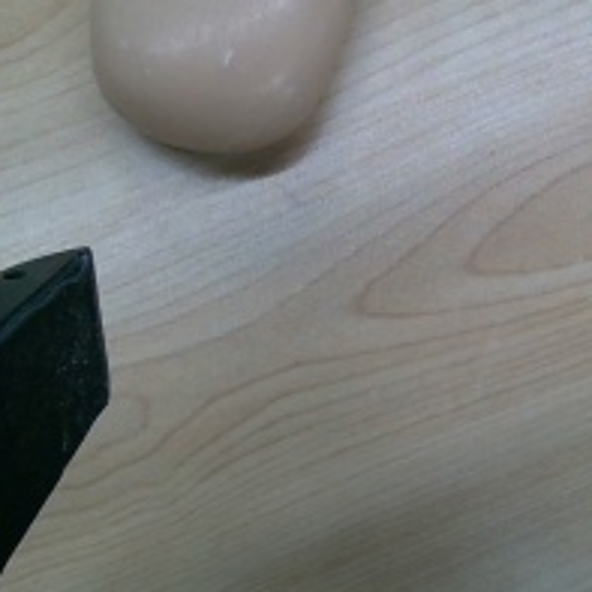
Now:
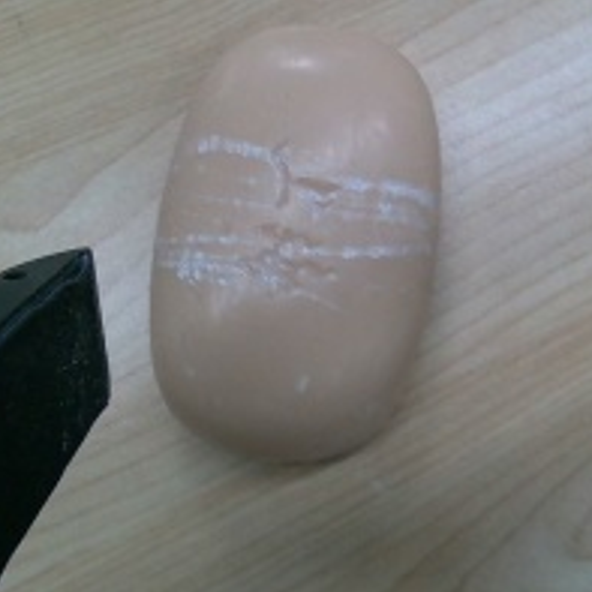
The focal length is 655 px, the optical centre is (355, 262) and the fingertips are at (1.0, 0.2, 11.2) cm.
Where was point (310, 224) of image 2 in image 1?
out of view
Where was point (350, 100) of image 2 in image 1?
out of view
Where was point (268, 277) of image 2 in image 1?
out of view
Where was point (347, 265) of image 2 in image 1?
out of view
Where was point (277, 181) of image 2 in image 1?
out of view
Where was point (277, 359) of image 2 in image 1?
[206, 34]
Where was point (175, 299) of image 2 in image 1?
out of view
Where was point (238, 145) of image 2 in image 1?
out of view
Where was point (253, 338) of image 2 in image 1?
[185, 14]
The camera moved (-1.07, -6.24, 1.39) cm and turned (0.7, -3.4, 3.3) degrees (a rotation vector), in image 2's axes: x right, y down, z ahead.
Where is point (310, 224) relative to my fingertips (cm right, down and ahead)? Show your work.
Match in image 1: out of view, so can't triangulate
Estimated depth: about 12.6 cm
Right of the camera = (x - centre x) * depth / focal length = (310 - 355) * 12.6 / 655 = -0.9 cm
Down from the camera = (y - centre y) * depth / focal length = (224 - 262) * 12.6 / 655 = -0.7 cm
Offset = (right, down, depth) - fingertips = (-0.9, -0.7, 12.6) - (1.0, 0.2, 11.2) = (-1.9, -0.9, 1.4) cm
Would the fingertips close on that exact spot? no
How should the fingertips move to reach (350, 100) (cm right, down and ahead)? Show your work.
Match in image 1: out of view, so can't triangulate
Estimated depth: about 13.3 cm
Right of the camera = (x - centre x) * depth / focal length = (350 - 355) * 13.3 / 655 = -0.1 cm
Down from the camera = (y - centre y) * depth / focal length = (100 - 262) * 13.3 / 655 = -3.3 cm
Offset = (right, down, depth) - fingertips = (-0.1, -3.3, 13.3) - (1.0, 0.2, 11.2) = (-1.1, -3.5, 2.1) cm
Would the fingertips close on that exact spot? no
